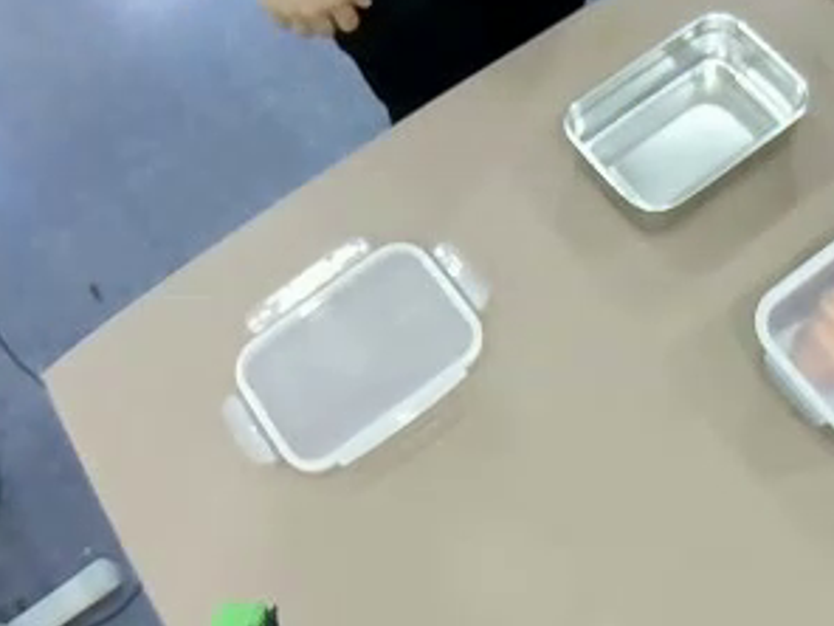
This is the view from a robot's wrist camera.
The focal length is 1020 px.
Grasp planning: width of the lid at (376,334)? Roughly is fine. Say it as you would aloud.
two hundred five millimetres
